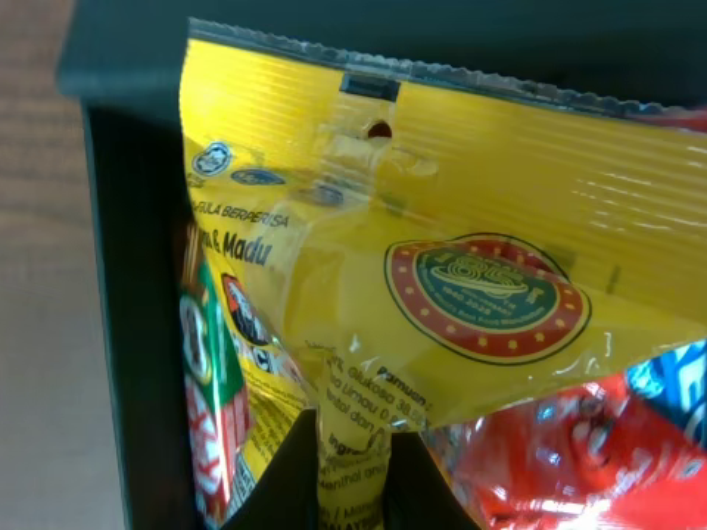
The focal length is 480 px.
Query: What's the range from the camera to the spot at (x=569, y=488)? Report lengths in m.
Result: 0.139 m
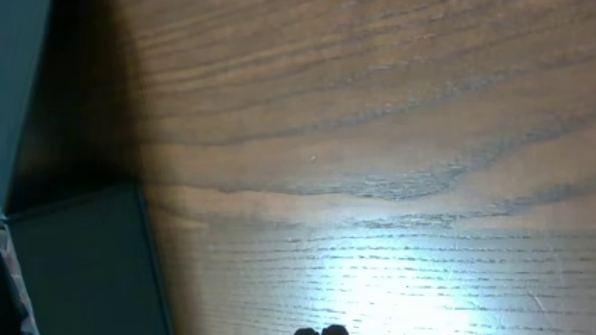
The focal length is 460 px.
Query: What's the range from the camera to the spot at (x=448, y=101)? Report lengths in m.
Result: 0.180 m
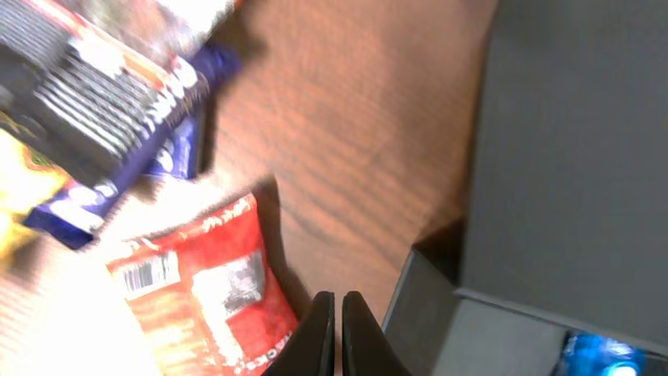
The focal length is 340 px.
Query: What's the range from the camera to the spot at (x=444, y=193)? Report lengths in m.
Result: 0.251 m
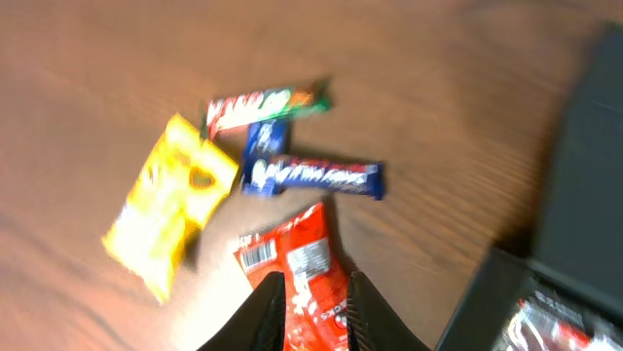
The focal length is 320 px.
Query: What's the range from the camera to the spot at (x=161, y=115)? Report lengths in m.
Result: 0.373 m
